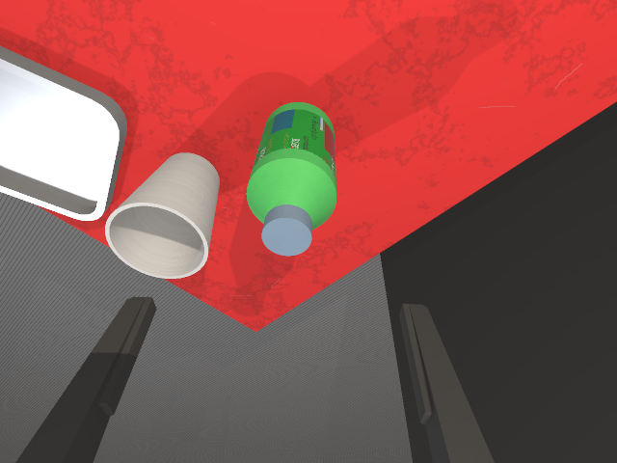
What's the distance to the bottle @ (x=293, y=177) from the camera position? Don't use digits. twenty-four centimetres
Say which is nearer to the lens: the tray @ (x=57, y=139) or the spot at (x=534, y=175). the tray @ (x=57, y=139)
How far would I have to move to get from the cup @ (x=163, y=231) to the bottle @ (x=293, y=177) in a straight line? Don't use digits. sixteen centimetres
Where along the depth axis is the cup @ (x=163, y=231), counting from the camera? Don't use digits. thirty-four centimetres
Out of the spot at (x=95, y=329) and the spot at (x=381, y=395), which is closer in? the spot at (x=95, y=329)
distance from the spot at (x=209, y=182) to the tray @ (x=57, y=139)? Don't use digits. fourteen centimetres
